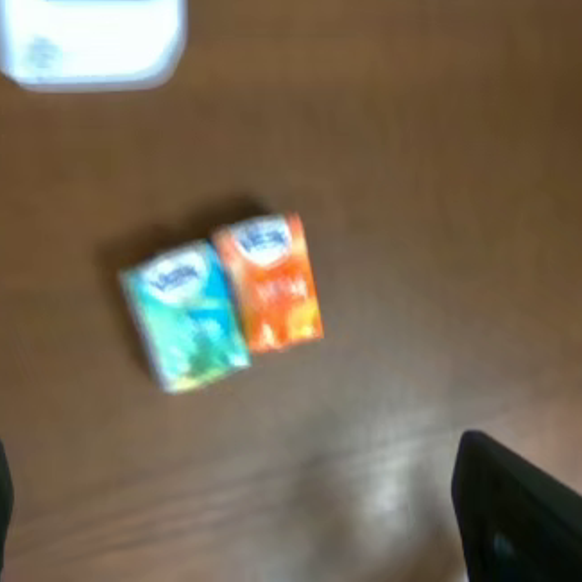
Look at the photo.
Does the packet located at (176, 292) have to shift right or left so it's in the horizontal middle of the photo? right
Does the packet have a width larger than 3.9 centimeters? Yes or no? Yes
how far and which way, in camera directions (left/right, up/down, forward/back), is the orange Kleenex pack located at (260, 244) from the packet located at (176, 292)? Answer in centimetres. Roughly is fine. right 5, up 3, forward 2
